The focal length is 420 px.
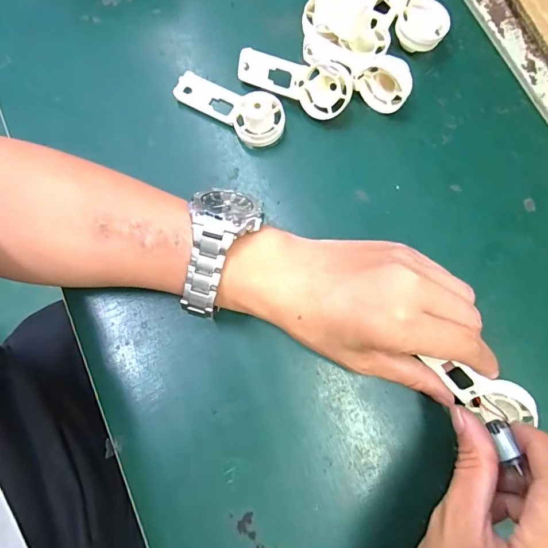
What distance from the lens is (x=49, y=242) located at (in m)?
0.26

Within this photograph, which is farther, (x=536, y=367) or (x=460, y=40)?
(x=460, y=40)

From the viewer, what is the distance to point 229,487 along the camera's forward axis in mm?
281

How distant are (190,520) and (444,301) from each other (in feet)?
0.70

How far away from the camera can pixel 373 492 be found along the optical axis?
0.911ft

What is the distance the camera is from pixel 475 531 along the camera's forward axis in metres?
0.20

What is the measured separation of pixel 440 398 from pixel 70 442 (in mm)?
291

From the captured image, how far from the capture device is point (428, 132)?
13.10 inches

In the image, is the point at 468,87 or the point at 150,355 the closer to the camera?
the point at 150,355

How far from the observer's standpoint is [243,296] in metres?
0.26

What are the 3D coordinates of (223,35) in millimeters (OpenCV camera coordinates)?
(-43, -201, 355)

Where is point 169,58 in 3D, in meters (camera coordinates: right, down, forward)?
(-0.089, -0.184, 0.357)

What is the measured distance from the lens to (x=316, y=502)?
279 mm

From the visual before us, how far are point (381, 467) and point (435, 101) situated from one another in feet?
0.92

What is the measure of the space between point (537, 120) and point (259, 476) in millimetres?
346

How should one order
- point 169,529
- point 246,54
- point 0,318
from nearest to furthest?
point 169,529 < point 246,54 < point 0,318

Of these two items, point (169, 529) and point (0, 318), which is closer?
point (169, 529)

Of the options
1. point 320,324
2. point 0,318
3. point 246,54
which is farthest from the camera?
point 0,318

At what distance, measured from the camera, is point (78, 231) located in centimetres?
26.2

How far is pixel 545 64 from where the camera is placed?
1.132ft

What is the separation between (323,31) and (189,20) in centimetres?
11.8

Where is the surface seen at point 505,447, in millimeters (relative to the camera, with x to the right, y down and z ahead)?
(127, 95, 230)

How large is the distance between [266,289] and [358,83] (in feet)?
0.61
